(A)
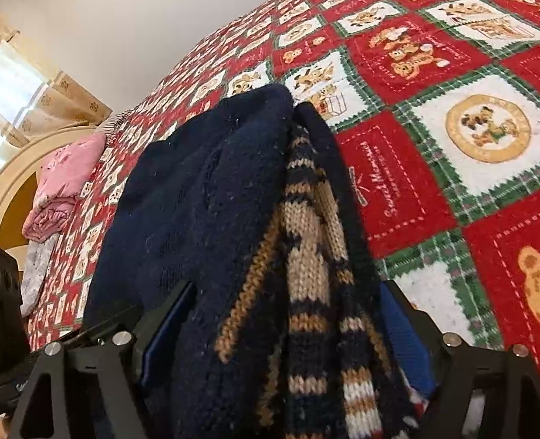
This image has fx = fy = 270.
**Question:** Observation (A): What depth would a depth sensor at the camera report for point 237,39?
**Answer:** ~611 mm

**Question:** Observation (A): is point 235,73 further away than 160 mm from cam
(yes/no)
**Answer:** yes

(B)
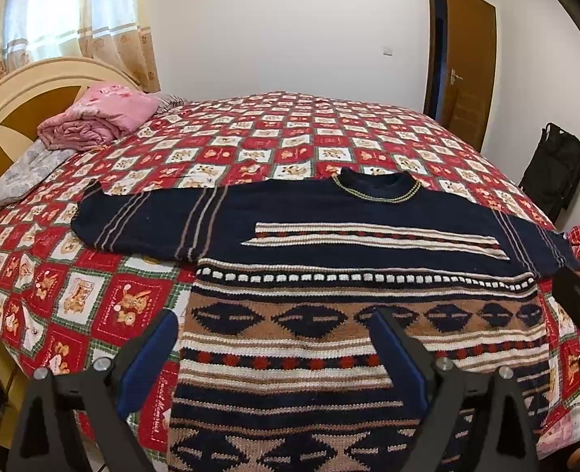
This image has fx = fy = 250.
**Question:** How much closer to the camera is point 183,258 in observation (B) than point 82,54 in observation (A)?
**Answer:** 1209 mm

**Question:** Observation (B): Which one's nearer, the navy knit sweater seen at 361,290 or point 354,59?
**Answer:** the navy knit sweater seen at 361,290

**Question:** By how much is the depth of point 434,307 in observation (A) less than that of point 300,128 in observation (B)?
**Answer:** 651 mm

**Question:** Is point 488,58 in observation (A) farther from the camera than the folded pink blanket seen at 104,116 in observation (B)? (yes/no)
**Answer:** no

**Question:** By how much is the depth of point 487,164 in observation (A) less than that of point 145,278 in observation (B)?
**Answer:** 170 mm

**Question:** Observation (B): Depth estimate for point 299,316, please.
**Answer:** ~223 mm

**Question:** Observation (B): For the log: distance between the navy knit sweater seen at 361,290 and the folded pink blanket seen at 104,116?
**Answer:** ~1095 mm

